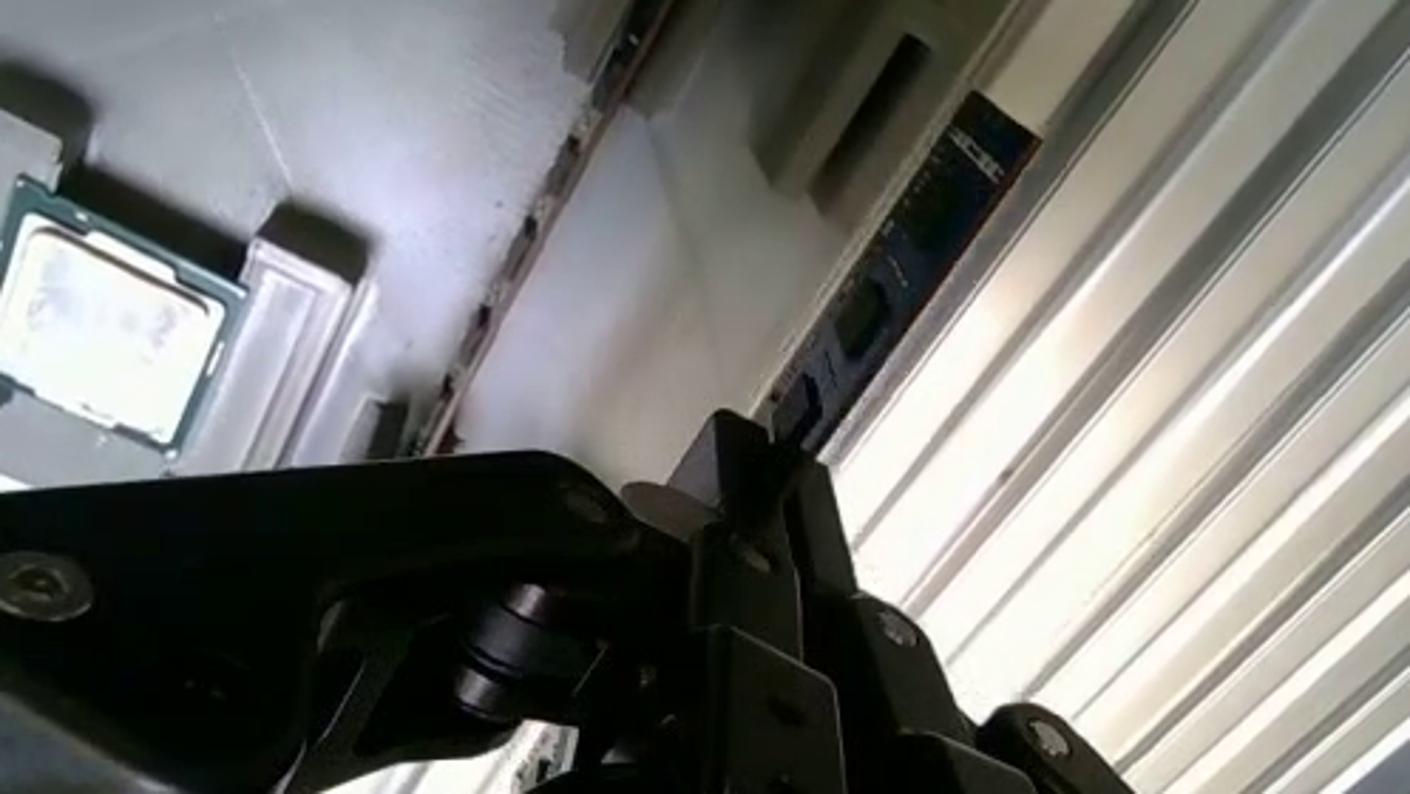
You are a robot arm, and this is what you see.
Question: How far is the ram from me, looking through this camera?
Answer: 14 cm

Question: Sanity check: how long is the ram really?
Answer: 5 cm

